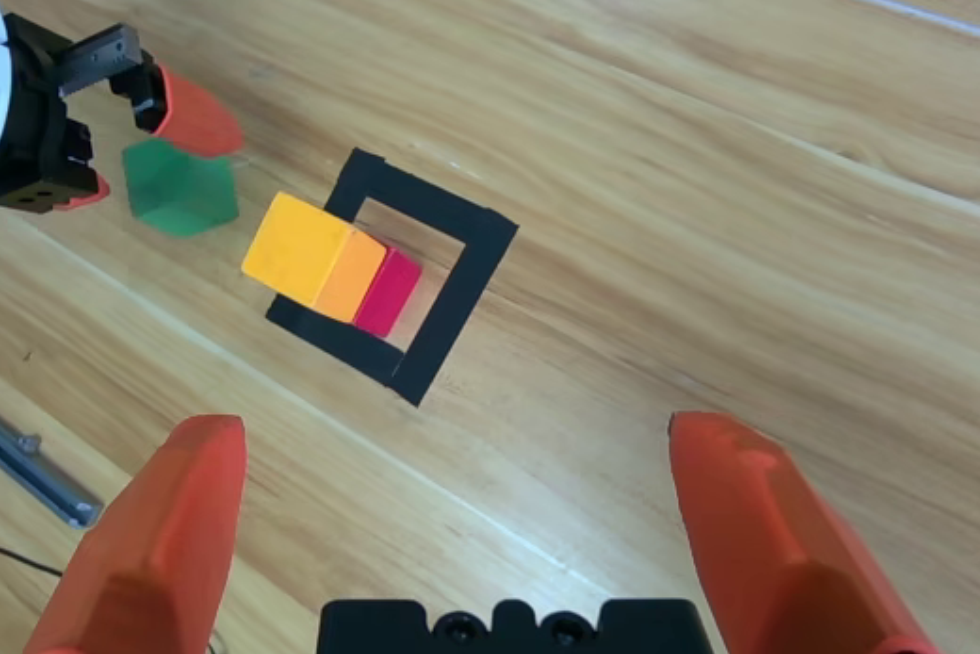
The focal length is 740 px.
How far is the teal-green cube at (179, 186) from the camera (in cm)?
38.4
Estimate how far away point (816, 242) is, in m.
0.318
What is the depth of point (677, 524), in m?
0.328
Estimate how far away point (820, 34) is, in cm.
32.4
